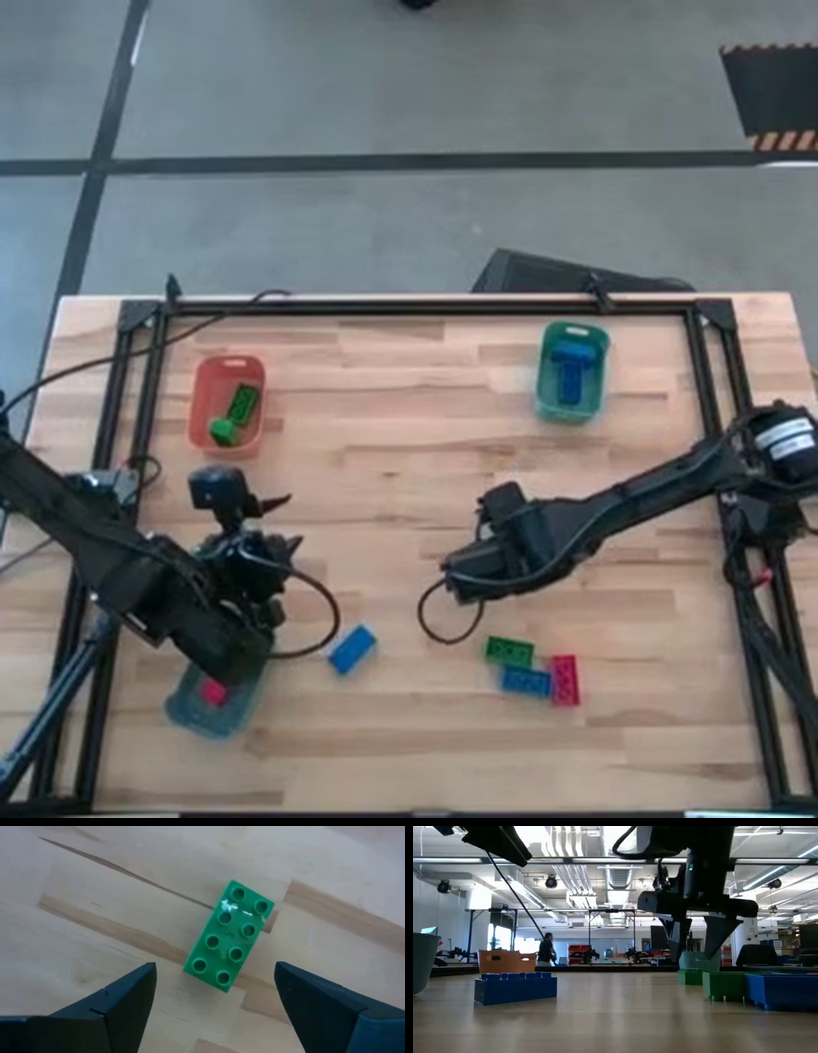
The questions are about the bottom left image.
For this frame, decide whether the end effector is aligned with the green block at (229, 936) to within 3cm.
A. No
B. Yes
B
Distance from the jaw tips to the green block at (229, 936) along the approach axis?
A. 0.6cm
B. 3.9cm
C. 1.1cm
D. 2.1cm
D
